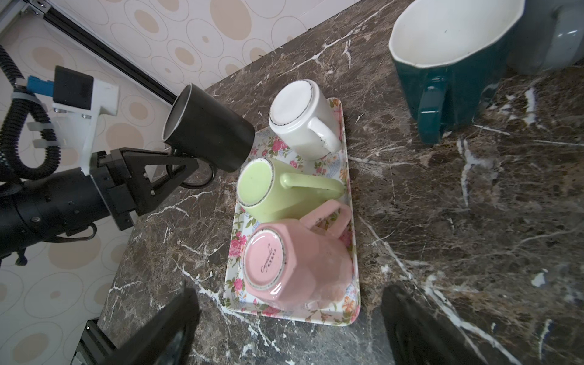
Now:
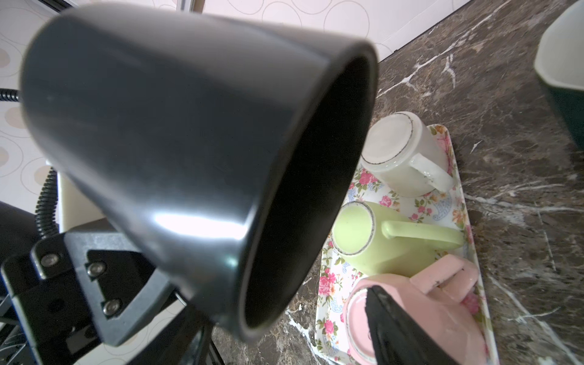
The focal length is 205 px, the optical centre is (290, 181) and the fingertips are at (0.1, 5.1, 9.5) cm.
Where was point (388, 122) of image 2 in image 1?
[294, 87]
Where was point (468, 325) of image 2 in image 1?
[343, 253]
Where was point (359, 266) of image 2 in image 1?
[260, 215]
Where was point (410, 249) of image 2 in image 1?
[304, 199]
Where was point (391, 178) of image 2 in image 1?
[296, 141]
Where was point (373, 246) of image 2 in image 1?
[272, 195]
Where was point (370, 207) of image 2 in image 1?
[272, 161]
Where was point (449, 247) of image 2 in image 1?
[334, 197]
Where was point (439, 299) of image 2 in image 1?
[322, 234]
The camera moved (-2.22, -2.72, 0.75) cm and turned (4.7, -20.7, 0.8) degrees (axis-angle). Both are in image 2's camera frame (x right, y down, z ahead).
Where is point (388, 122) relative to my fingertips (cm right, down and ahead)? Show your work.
Match in image 1: (294, 87)
Lens distortion: small, but non-square pixels can throw off triangulation
Depth ≈ 26.6 cm
Right of the camera ≈ 12.8 cm
Down from the camera ≈ -7.1 cm
Offset = (right, down, depth) - fingertips = (12.8, -7.1, 26.6) - (0.1, 5.1, 9.5) = (12.7, -12.2, 17.1) cm
Between the fingers? no
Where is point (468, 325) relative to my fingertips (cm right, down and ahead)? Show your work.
Match in image 1: (343, 253)
Lens distortion: small, but non-square pixels can throw off triangulation
Depth ≈ 17.3 cm
Right of the camera ≈ 15.1 cm
Down from the camera ≈ 11.4 cm
Offset = (right, down, depth) - fingertips = (15.1, 11.4, 17.3) - (0.1, 5.1, 9.5) = (15.0, 6.3, 7.8) cm
Between the fingers? no
